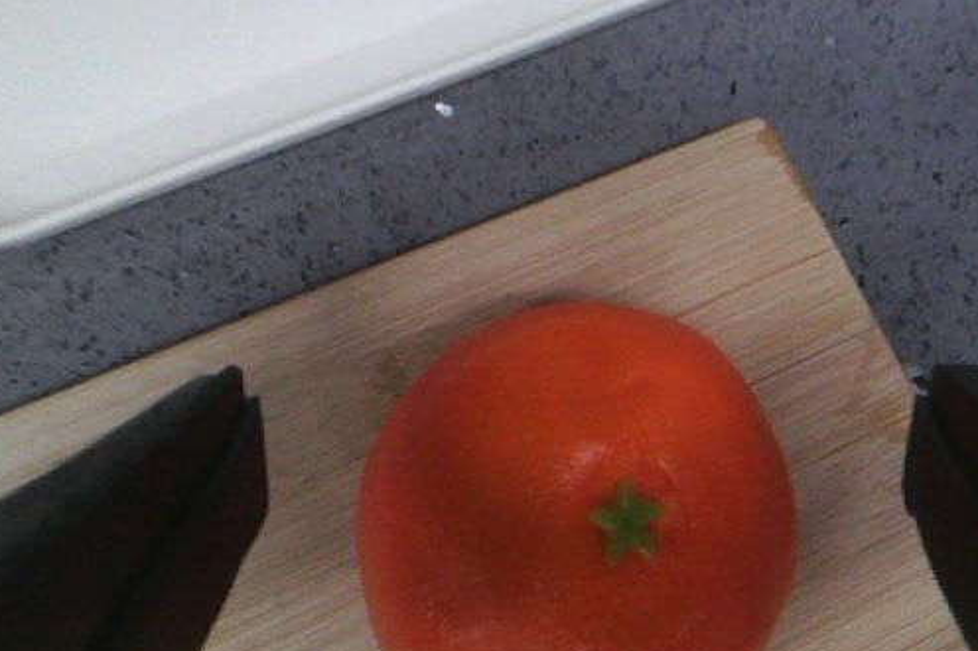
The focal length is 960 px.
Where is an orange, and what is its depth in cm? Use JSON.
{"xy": [578, 504], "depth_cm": 14.1}
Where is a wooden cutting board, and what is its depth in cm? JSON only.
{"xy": [706, 233], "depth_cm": 20.4}
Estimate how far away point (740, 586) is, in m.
0.14
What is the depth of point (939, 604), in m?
0.19
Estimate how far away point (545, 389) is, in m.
0.15
